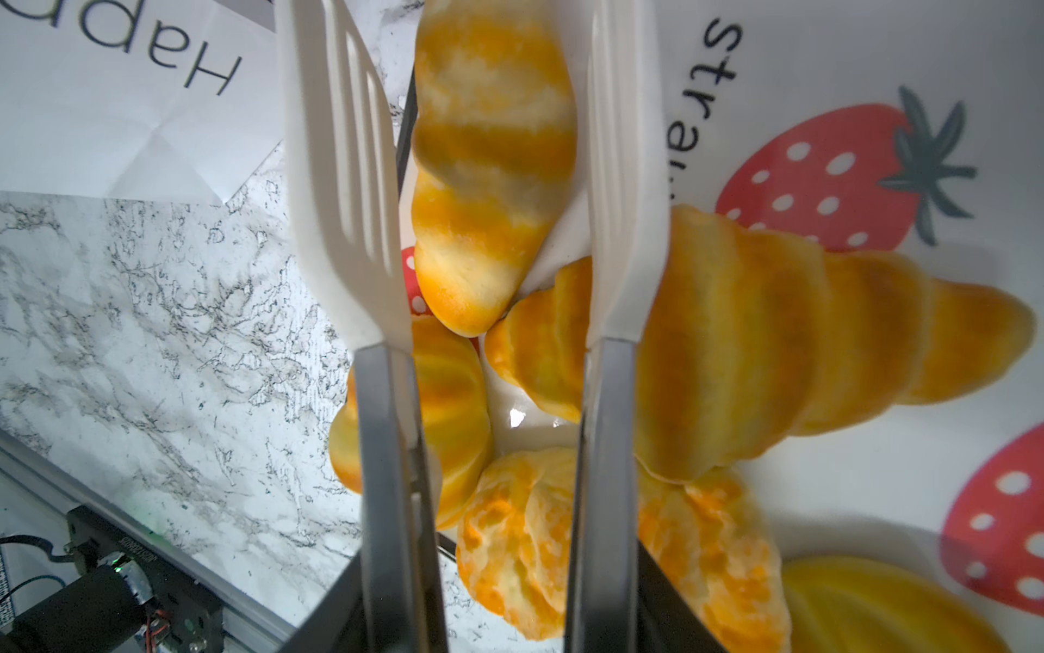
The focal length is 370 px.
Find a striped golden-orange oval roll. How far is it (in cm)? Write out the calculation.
Pixel: (491, 164)
Endpoints: (418, 168), (574, 168)
Size in pixels = 574 - 418 = 156 px
Real size ~ 5.3 cm
Distance = focal length * real size / size in pixels = 370 * 5.3 / 156 = 12.6 cm
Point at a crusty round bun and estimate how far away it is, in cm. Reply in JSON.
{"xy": [520, 543], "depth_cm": 13.7}
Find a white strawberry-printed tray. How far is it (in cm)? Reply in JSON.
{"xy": [819, 68], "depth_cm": 11.3}
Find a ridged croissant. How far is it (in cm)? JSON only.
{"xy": [763, 350], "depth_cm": 9.1}
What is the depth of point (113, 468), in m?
0.322
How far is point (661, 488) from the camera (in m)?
0.122
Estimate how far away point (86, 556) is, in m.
0.338
